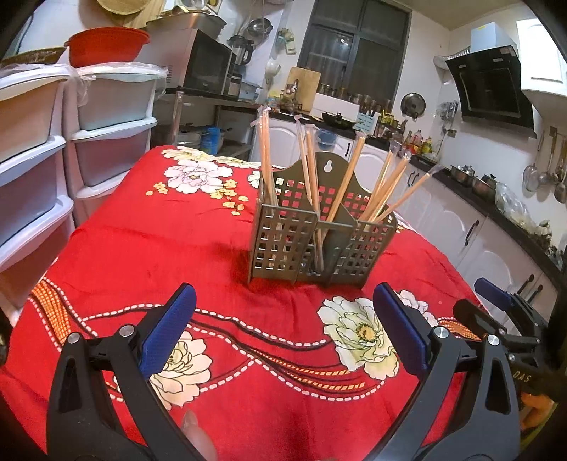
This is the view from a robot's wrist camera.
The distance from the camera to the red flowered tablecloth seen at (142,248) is 255 millimetres.
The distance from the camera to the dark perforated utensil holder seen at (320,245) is 263 millimetres.
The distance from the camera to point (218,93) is 933 millimetres.
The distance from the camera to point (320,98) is 2020 millimetres.
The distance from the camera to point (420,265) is 380 millimetres.
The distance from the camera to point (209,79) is 790 millimetres.
